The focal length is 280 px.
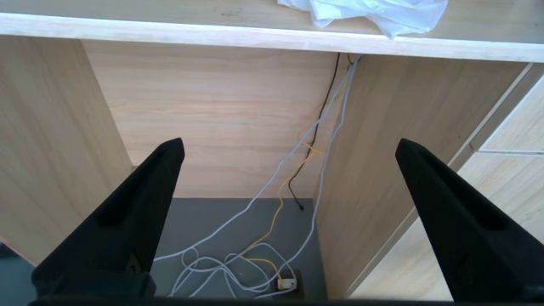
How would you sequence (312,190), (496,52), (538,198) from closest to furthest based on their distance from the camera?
(496,52), (538,198), (312,190)

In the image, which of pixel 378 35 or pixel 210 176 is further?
pixel 210 176

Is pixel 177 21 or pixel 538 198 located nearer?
pixel 177 21

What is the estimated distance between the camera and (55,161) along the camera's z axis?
0.631m

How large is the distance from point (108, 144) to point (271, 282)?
2.314 feet

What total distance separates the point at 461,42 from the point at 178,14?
272mm

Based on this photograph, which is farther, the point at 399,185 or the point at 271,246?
the point at 271,246

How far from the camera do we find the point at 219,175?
3.586ft

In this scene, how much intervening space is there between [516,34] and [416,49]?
0.306 feet

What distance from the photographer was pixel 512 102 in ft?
1.079

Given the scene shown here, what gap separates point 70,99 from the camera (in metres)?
0.668

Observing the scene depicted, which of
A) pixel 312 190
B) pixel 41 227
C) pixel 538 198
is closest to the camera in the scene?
pixel 538 198

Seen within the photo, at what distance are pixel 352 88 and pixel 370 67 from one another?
0.342ft

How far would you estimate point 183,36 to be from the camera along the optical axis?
0.849 ft

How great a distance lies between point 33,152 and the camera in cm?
57.3

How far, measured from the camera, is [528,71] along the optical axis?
0.310 meters

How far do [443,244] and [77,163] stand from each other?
81.4cm

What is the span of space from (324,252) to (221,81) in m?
0.694

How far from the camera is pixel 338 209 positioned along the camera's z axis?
0.883 m

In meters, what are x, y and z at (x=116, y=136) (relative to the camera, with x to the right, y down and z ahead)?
(-0.482, -0.079, 0.888)

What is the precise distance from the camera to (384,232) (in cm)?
60.6

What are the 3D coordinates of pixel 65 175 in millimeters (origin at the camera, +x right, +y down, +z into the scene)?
(-481, 33, 660)

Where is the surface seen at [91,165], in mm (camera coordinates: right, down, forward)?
(-482, 11, 760)
